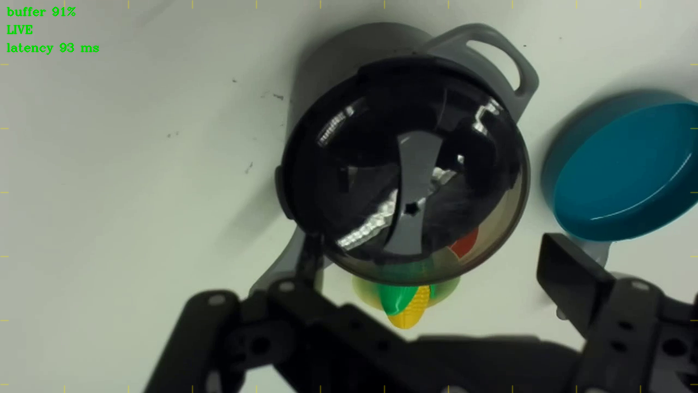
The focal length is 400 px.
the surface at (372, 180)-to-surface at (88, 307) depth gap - 0.180m
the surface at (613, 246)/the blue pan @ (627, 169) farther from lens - the surface at (613, 246)
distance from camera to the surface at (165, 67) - 0.238m
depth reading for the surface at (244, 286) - 0.353m
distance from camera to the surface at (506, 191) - 0.185m
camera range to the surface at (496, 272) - 0.374m
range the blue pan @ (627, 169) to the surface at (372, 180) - 0.236m
